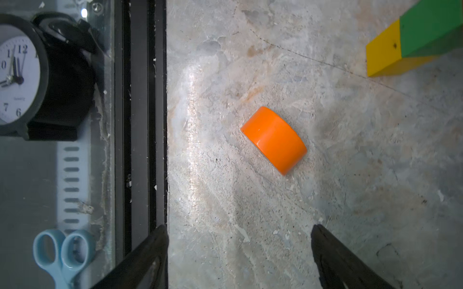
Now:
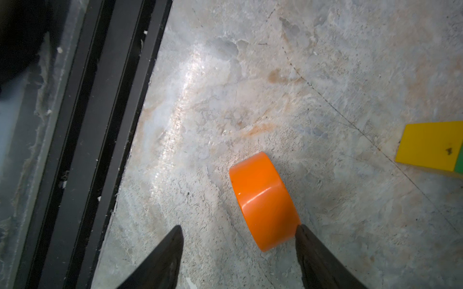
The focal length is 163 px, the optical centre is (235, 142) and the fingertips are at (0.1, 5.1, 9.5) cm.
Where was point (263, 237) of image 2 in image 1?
[282, 163]
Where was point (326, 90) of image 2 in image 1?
[293, 46]
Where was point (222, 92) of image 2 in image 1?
[218, 77]
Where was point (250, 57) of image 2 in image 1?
[229, 46]
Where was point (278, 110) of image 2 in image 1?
[262, 74]
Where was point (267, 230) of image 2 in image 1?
[283, 158]
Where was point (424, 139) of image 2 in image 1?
[379, 48]
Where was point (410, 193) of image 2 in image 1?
[391, 96]
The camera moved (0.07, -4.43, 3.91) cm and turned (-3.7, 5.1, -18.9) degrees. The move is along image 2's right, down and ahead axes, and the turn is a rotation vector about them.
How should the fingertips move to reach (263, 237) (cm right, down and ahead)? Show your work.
In image 1: (282, 163)
Lens distortion: small
With the camera's turn undone = (282, 163) rotated by (3.7, -5.1, 18.9) degrees = (259, 164)
Parallax in y = 164 - 237 = -73 px
Pixels from centre = 164 - 142 = 22 px
Depth = (focal length × move down - pixels from centre × move ahead) / parallax = (163 × (-4.43) - 22 × 3.91) / (-73) = (-722.09 - 86.02) / (-73) = -808.11 / (-73) = 11.1 cm
Right of the camera ≈ 1.9 cm
Down from the camera ≈ 6.1 cm
Offset = (right, down, depth) - fingertips = (1.9, 6.1, 11.1) - (0.1, 5.1, 9.5) = (1.8, 1.0, 1.6) cm
Would the fingertips close on that exact spot? maybe
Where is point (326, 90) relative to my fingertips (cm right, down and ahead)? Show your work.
In image 1: (293, 46)
Lens distortion: small, but non-square pixels can throw off triangulation
Estimated depth ≈ 13.7 cm
Right of the camera ≈ 7.7 cm
Down from the camera ≈ -4.1 cm
Offset = (right, down, depth) - fingertips = (7.7, -4.1, 13.7) - (0.1, 5.1, 9.5) = (7.6, -9.2, 4.2) cm
Would the fingertips close on that exact spot? no
